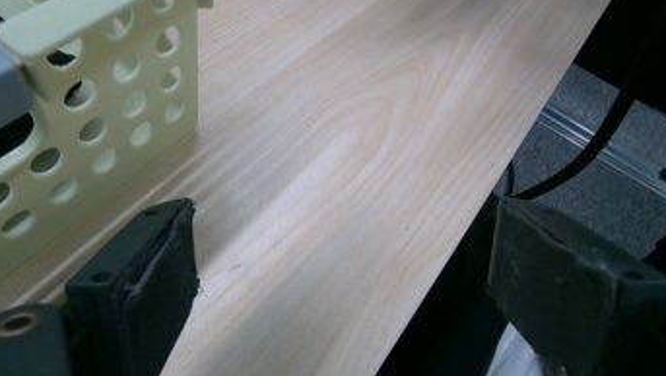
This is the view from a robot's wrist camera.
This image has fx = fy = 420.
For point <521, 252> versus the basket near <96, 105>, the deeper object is the basket near <96, 105>.
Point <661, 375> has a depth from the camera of 0.064 metres.
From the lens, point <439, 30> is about 0.244 metres away.
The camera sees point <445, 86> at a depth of 0.220 metres.
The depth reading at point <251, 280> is 0.143 metres.
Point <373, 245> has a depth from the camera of 0.162 metres.
